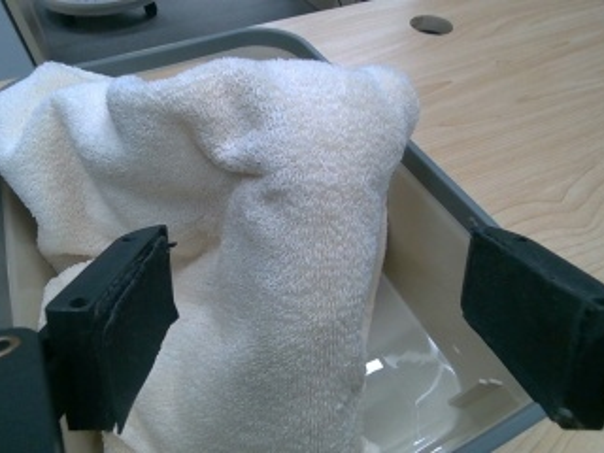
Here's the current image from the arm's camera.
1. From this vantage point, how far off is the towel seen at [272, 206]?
Looks like 13.3 centimetres.
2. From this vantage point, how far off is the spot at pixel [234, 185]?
Looks like 15.4 centimetres.
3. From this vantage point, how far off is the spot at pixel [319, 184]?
Looks like 13.1 centimetres.
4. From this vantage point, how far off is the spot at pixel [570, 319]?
Looks like 7.1 centimetres.
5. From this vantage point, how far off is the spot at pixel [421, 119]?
Looks like 37.0 centimetres.
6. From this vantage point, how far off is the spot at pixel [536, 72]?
Looks like 43.0 centimetres.
